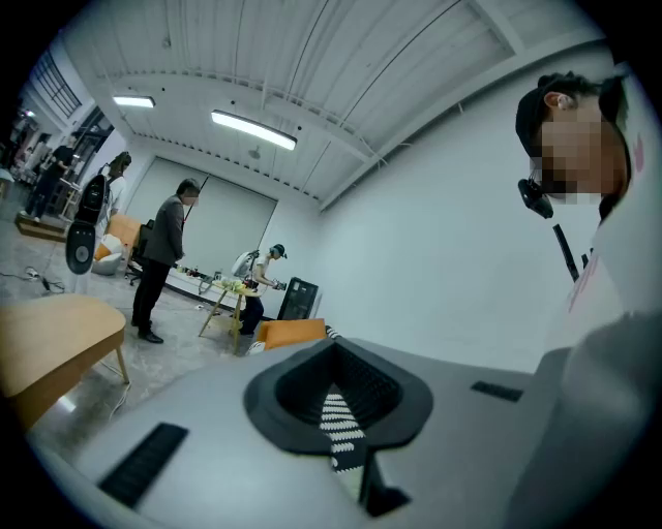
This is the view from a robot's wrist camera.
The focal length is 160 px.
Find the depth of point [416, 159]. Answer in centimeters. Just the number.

109.5

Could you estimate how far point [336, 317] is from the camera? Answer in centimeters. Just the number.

138.7

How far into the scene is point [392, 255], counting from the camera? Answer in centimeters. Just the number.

104.8

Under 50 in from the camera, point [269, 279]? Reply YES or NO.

NO.

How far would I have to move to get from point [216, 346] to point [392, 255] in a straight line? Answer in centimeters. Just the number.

179.3

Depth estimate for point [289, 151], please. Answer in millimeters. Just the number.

1894

